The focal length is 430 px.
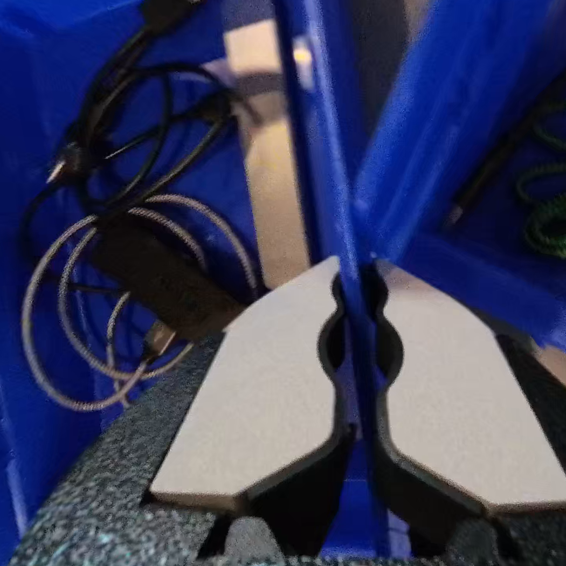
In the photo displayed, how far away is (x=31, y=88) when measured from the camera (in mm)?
276

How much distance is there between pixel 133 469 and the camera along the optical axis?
2.82 inches

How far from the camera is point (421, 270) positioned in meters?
0.152

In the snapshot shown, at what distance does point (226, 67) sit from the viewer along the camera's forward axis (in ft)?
0.747

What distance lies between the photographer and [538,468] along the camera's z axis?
0.061m

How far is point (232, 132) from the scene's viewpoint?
0.756 ft

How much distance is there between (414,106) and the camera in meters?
0.105

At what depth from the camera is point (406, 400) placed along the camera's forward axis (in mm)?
76

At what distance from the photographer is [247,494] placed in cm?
6.5
